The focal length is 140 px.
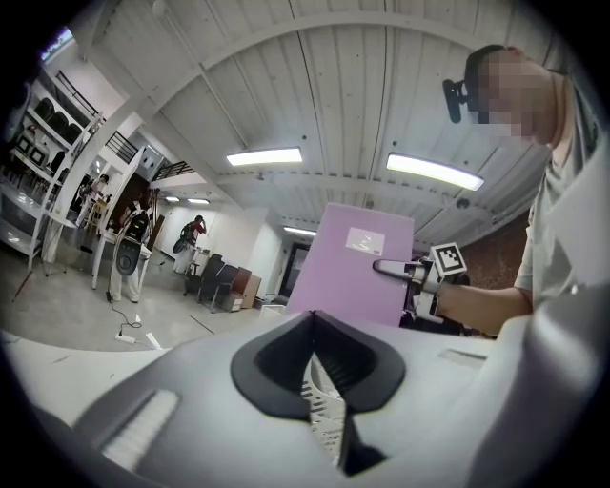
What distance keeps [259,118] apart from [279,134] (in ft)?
1.180

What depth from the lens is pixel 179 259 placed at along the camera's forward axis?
9.871 ft

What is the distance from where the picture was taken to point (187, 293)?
8.533ft

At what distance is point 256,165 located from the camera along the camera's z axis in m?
2.484

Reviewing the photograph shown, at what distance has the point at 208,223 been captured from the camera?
13.694 feet

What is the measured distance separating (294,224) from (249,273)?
2.083 m

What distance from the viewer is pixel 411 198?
6.379 feet

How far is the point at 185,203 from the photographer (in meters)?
4.743

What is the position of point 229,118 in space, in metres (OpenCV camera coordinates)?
(-1.150, -1.778, 1.538)

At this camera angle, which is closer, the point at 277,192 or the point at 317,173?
the point at 317,173

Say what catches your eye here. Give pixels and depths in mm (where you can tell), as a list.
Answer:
- wire holder (325, 419)
- folder (354, 276): 304 mm

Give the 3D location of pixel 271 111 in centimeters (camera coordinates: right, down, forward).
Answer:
(-47.6, -164.0, 142.0)

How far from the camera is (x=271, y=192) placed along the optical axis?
3.295m

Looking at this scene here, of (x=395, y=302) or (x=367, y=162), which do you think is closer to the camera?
(x=395, y=302)

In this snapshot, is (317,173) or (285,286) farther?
(285,286)

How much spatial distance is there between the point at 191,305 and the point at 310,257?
10.242ft

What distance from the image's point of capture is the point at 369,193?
2126 millimetres

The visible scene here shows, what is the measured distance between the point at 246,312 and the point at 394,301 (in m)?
3.635
